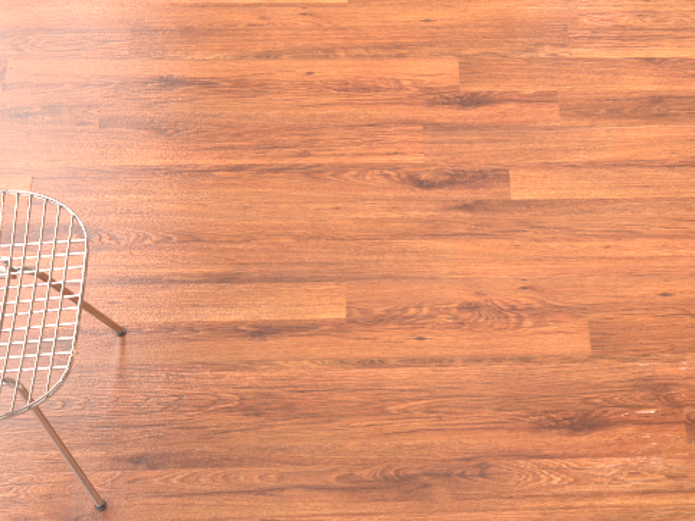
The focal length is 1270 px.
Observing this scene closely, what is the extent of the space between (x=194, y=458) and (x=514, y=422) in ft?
2.37

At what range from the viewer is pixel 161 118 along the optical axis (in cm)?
346

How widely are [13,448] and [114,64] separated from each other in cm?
117

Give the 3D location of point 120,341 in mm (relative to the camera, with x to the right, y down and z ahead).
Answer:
(-529, 194, 3052)

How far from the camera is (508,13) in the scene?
12.0 feet

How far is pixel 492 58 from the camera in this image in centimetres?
355

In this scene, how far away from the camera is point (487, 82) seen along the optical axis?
138 inches

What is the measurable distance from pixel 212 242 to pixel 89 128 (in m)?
0.50

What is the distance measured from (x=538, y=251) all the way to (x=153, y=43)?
1.24m

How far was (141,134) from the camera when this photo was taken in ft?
11.3

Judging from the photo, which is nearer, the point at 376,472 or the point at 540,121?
the point at 376,472

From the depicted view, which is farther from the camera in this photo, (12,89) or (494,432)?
(12,89)

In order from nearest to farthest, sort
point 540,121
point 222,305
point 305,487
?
point 305,487 < point 222,305 < point 540,121

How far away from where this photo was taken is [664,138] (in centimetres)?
336

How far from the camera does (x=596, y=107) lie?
3431 mm

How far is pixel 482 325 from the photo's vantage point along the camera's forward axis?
9.95 ft

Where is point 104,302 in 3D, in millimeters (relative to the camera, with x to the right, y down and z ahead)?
(-576, 105, 3120)

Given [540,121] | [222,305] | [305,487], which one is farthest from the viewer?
[540,121]

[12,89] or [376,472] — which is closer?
[376,472]

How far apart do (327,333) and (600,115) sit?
3.26ft

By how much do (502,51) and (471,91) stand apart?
178 mm

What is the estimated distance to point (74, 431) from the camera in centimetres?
292

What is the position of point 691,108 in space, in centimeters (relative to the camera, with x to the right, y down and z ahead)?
(93, -41, 342)
